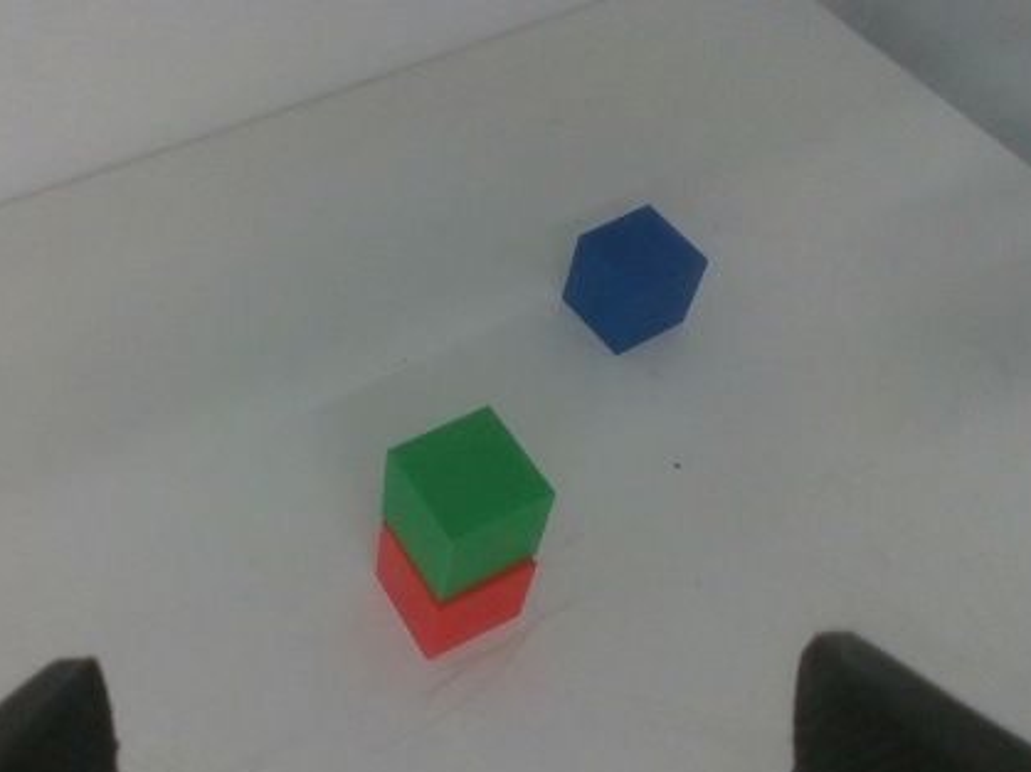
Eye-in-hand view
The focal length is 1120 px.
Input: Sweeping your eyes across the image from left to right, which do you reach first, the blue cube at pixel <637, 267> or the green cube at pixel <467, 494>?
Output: the green cube
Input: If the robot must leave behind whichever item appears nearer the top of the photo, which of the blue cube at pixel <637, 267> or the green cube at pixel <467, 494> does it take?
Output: the green cube
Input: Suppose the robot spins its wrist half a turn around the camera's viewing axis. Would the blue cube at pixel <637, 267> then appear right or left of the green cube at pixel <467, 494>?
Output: left
